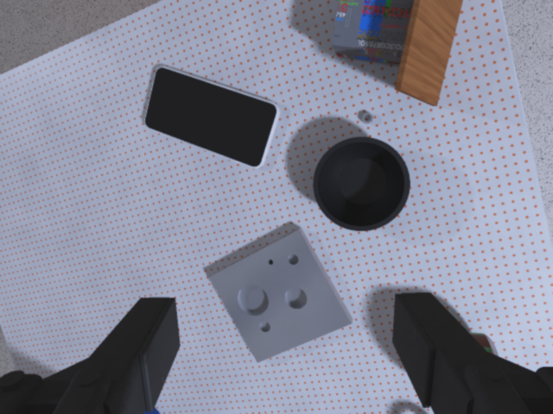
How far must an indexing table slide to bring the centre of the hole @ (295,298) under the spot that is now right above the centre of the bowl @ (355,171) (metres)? 0.14
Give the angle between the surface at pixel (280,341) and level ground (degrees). 0
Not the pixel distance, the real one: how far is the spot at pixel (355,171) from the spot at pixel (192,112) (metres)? 0.18
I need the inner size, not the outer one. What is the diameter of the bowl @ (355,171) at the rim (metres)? 0.08
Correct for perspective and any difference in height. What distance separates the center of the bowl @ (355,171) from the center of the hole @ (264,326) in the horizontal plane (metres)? 0.19
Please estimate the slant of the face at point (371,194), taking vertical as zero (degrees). 90
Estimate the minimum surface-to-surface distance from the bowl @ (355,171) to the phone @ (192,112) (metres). 0.06
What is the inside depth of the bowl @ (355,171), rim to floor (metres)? 0.03
